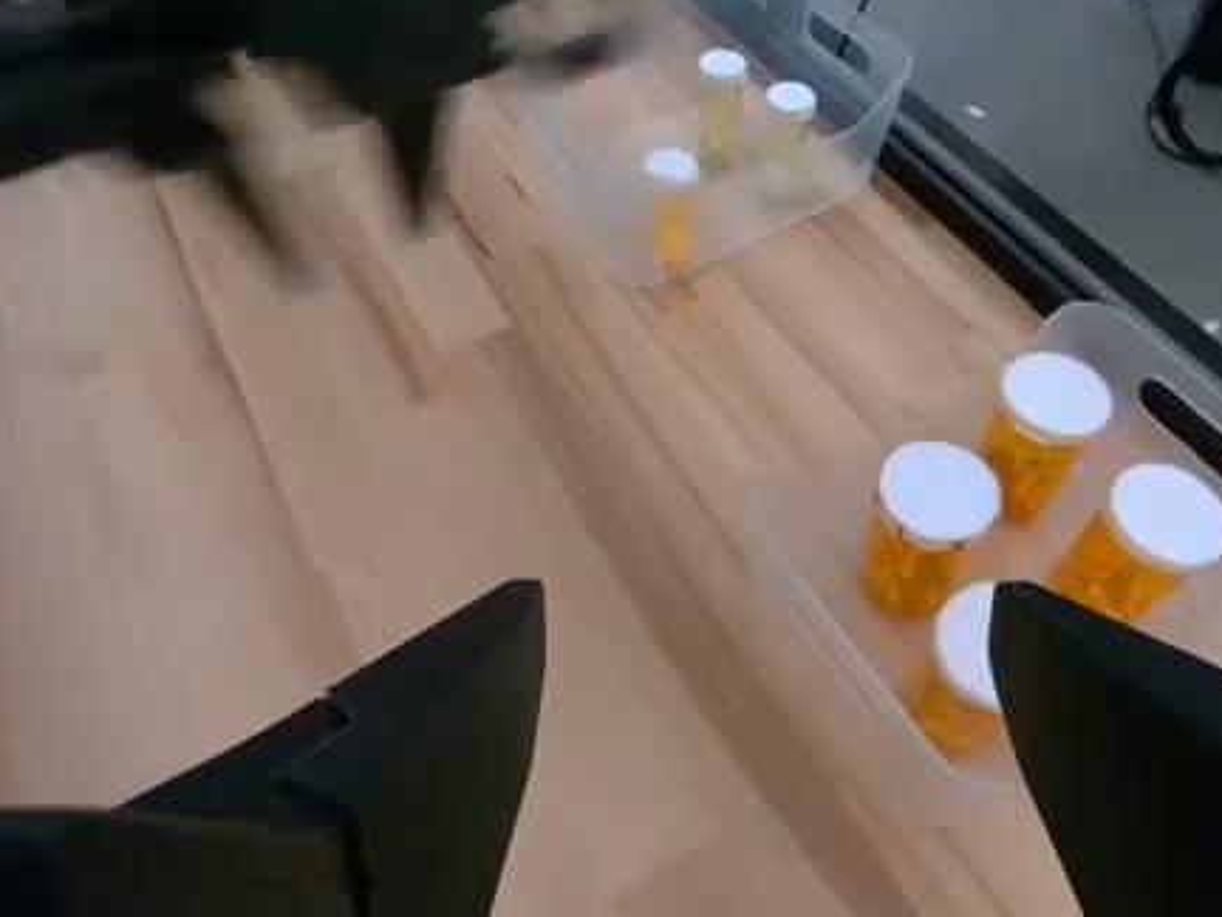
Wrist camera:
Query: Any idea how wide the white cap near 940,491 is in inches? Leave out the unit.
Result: 1.8
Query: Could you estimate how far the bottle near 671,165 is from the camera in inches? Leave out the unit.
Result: 18.0
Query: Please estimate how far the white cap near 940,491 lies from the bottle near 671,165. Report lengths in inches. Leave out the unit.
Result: 8.8
